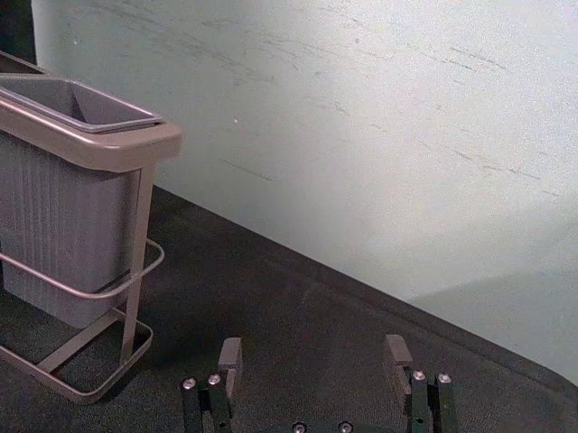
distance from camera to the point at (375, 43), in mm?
587 millimeters from the camera.

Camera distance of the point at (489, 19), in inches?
It's about 20.8 inches away.

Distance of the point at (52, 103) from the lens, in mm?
The depth is 185 millimeters.

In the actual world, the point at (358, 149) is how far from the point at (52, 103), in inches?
About 21.2 inches, straight-line.

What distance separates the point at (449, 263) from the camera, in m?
The depth is 0.681 meters.

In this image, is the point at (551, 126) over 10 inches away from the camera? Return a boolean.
true

